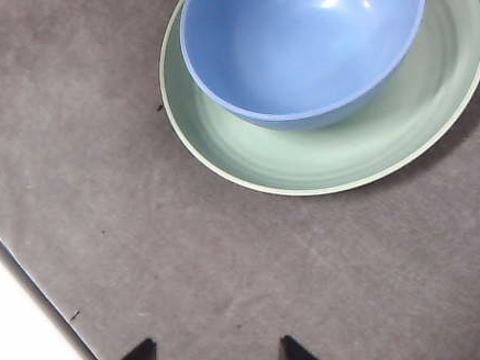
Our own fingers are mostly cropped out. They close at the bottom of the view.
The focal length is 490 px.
- Do we move right or left to line up with the plate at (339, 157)?
(A) right
(B) left
- A
- Question for the scene: gripper goes 50 centimetres ahead in its facing direction — is the plate still beyond it?
(A) No
(B) Yes
- A
- What's the left-right separation from the fingertips to the bowl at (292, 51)?
(A) 5 centimetres right
(B) 5 centimetres left
- A
- The bowl relative to the end effector axis, up/down, as seen from the wrist camera?
(A) 7 centimetres up
(B) 7 centimetres down
- A
- Tell me the along-axis distance from the gripper's tips to the bowl.
(A) 14 centimetres
(B) 25 centimetres
- B
